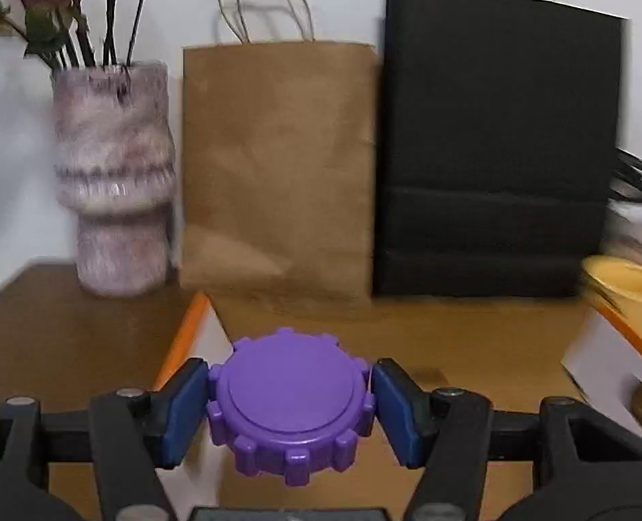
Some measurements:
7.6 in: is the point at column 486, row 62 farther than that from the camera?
Yep.

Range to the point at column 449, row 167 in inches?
18.3 in.

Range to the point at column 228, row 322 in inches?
14.1 in.

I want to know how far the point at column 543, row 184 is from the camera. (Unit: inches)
18.3 in.

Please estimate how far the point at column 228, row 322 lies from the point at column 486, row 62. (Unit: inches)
12.8 in.

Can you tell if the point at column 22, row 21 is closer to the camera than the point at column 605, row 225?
Yep.

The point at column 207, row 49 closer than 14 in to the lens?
Nope.

